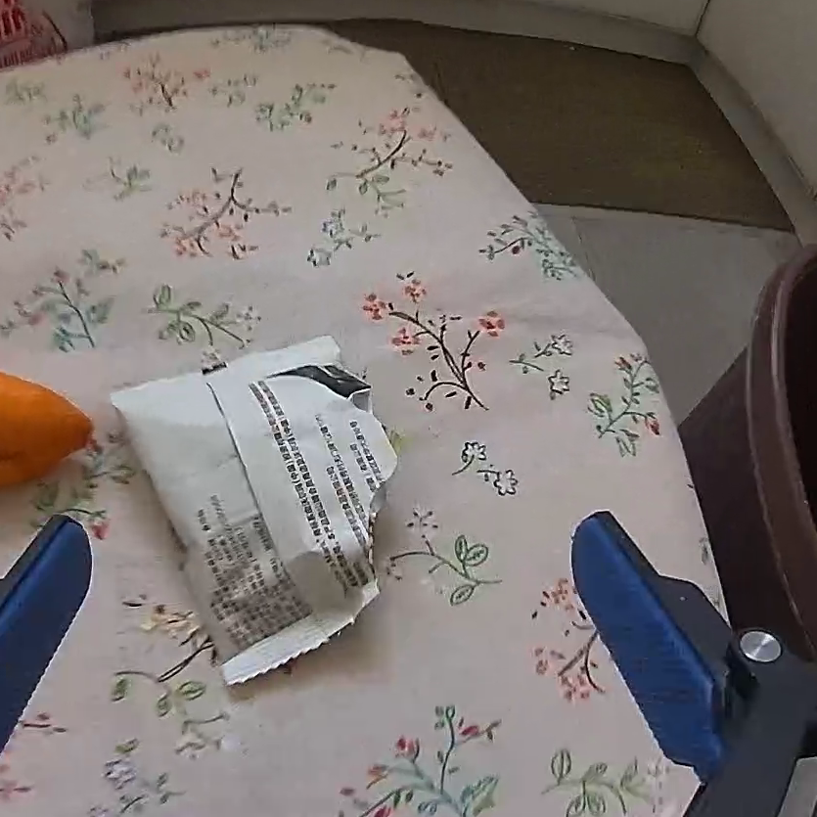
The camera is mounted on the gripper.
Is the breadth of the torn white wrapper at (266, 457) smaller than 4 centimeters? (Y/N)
N.
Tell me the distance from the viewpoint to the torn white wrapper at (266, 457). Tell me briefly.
16.9 centimeters from the camera.
